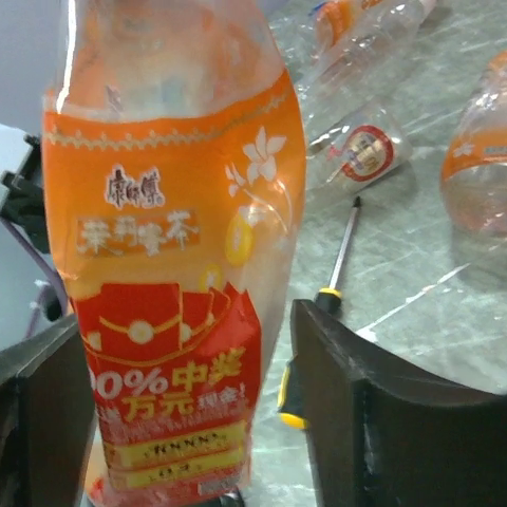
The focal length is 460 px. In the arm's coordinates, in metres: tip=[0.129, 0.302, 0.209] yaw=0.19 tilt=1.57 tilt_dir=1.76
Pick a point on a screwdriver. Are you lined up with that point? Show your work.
Screwdriver: pixel (289, 401)
Where the gripper would land if lowered straight down: (367, 463)
Offset right in the image ≈ -0.036 m
Offset up in the image ≈ 0.035 m
Image right, in the arm's axes = (cos(yaw), sin(yaw)) = (cos(0.19), sin(0.19)) = (0.982, 0.189)
Image up, in the arm's axes = (-sin(yaw), cos(yaw)) = (-0.189, 0.982)
Move = offset right × image right + offset up × image up = -0.036 × (0.982, 0.189) + 0.035 × (-0.189, 0.982) = (-0.042, 0.028) m
Target = tip + move = (0.129, 0.302) + (-0.042, 0.028) = (0.087, 0.330) m
Distance to move = √((-0.042)² + 0.028²) = 0.050 m
Lined up (within 0.02 m)? 0.050 ≥ 0.02, so no
